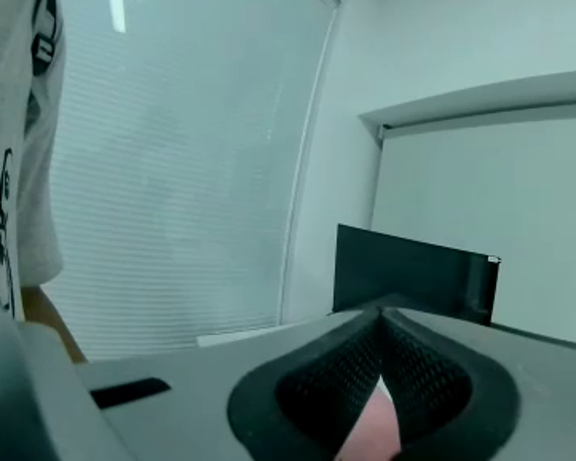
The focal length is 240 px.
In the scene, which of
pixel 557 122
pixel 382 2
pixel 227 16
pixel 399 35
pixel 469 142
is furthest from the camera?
pixel 382 2

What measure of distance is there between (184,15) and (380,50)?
3.321ft

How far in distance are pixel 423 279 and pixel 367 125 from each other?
38.36 inches

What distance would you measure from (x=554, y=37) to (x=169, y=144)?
4.692 feet

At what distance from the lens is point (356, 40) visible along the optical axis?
42.43 inches

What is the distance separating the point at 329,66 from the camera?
1.053m

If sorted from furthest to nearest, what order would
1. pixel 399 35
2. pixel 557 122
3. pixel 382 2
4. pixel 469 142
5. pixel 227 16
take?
pixel 382 2 → pixel 399 35 → pixel 227 16 → pixel 469 142 → pixel 557 122

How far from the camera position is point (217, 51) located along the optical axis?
864 mm

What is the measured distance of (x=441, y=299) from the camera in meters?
0.530

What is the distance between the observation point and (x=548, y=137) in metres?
0.456

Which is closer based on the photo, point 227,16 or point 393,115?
point 227,16

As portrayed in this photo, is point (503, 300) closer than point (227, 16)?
Yes

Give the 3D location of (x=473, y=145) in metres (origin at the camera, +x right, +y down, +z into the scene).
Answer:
(0.725, -0.329, 0.726)

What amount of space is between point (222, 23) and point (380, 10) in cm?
105.4

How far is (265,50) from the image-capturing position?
3.075ft

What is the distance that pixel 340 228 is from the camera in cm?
95.3

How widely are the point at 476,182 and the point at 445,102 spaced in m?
0.369

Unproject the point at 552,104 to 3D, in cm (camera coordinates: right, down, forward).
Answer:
(89.9, -42.6, 42.4)

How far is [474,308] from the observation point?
1.452ft

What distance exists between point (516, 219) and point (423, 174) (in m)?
0.467

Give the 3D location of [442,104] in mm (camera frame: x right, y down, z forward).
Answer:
(621, -527, 768)

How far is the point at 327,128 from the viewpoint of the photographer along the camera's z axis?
1.121 m

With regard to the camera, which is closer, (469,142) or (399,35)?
(469,142)
